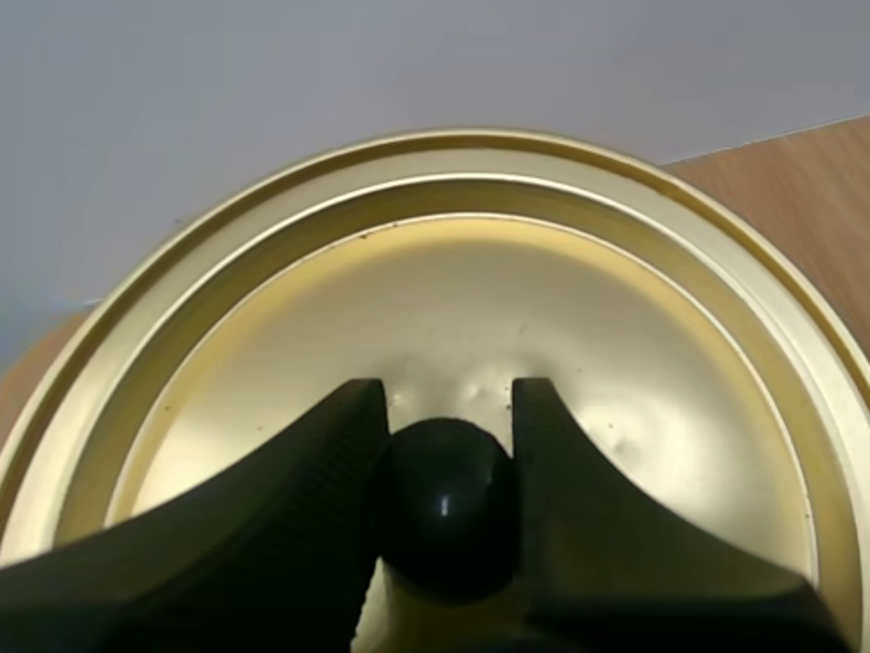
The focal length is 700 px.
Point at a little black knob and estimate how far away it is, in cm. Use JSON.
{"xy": [450, 513], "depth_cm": 10.5}
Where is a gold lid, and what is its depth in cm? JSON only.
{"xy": [479, 290], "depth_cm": 16.0}
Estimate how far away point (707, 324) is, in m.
0.15
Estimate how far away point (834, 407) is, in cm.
13.2
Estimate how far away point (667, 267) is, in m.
0.15
